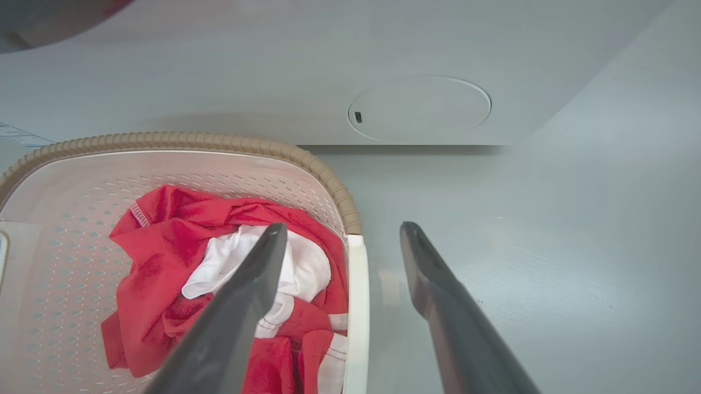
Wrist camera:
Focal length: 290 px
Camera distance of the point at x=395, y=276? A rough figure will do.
It's about 12 inches away.
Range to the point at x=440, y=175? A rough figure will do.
Its depth is about 12 inches.
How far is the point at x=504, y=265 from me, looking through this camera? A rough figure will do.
Close to 11 inches.
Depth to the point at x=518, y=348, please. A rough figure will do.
Roughly 10 inches.
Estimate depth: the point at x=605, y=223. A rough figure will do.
It's about 10 inches away.
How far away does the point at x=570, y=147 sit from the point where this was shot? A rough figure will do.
11 inches, roughly.
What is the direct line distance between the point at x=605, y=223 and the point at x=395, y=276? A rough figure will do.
That's roughly 8 inches.
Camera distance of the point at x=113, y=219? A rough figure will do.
Approximately 11 inches.
